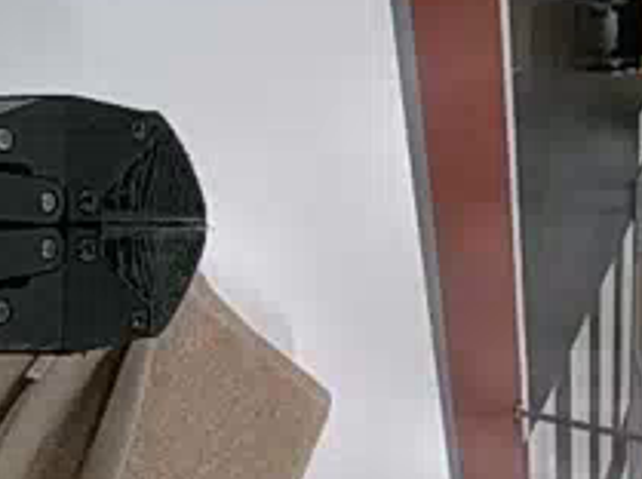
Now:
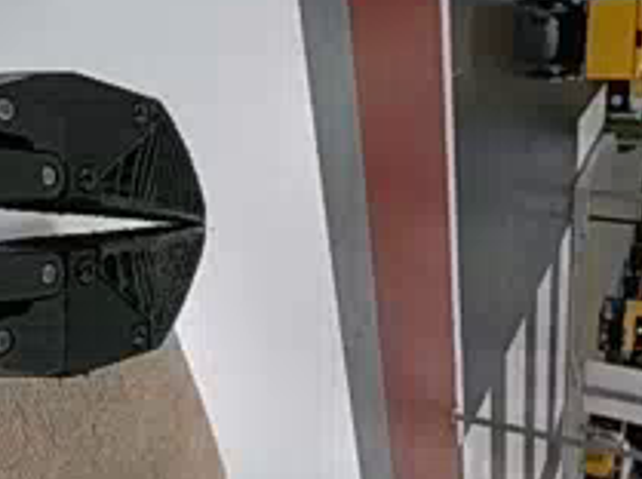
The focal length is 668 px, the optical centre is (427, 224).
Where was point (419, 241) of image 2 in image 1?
[482, 238]
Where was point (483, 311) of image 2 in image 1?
[547, 308]
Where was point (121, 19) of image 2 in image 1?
[247, 34]
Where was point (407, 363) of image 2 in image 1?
[472, 360]
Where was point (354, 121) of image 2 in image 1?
[418, 120]
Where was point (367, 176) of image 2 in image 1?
[430, 175]
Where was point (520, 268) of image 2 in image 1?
[582, 266]
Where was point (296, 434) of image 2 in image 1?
[392, 416]
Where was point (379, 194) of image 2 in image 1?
[442, 193]
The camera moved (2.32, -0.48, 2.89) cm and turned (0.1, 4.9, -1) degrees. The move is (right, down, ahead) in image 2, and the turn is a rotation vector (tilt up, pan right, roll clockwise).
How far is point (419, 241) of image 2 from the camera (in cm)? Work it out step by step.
In image 1: (482, 238)
Lens distortion: small
With the camera's turn undone = (482, 238) rotated by (-0.1, -4.9, 1) degrees = (424, 240)
Disparity in x = 424 - 419 = 5 px, too small to triangulate
Depth by eye ~ 305.5 cm
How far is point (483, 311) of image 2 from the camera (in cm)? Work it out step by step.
In image 1: (547, 308)
Lens distortion: small
With the camera's turn undone = (547, 308) rotated by (-0.1, -4.9, 1) degrees = (487, 310)
Disparity in x = 487 - 483 = 4 px, too small to triangulate
Depth by eye ~ 409.1 cm
